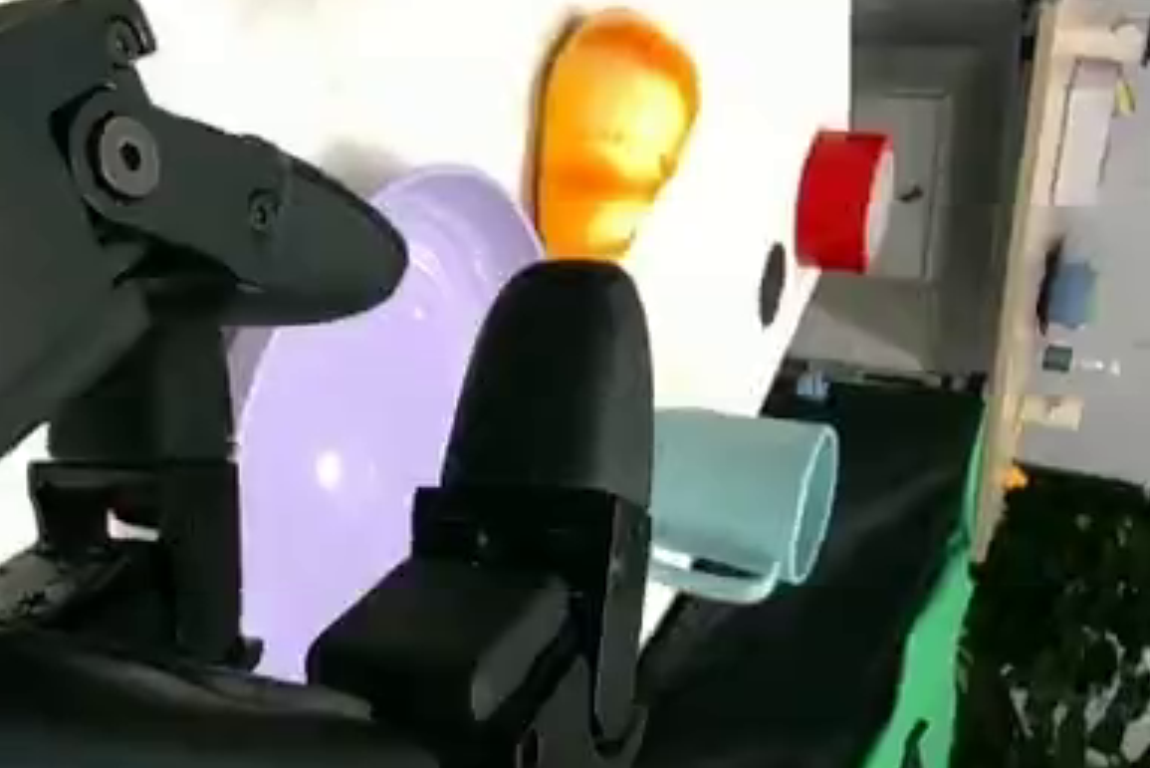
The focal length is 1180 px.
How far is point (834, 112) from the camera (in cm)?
82.5
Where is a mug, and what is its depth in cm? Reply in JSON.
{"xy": [745, 485], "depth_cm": 56.0}
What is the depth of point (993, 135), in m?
1.883
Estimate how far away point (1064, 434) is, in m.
2.351
